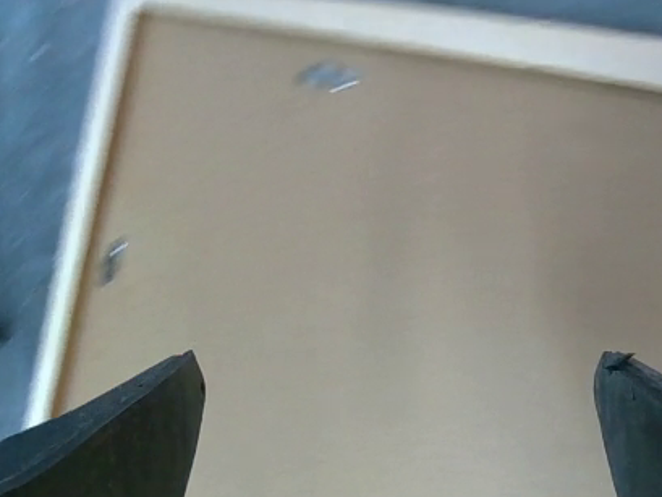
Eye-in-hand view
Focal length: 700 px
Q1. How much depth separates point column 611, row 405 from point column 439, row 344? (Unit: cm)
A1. Looks like 12.3 cm.

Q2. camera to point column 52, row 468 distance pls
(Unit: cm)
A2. About 8.9 cm from the camera.

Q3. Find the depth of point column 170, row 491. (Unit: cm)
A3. Roughly 13.0 cm.

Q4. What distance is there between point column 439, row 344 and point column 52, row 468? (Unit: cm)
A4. They're about 18.3 cm apart.

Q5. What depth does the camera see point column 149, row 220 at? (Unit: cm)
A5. Around 34.3 cm.

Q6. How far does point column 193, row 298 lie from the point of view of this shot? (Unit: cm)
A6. Looks like 32.6 cm.

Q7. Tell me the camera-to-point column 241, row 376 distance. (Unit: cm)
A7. 30.8 cm, roughly.

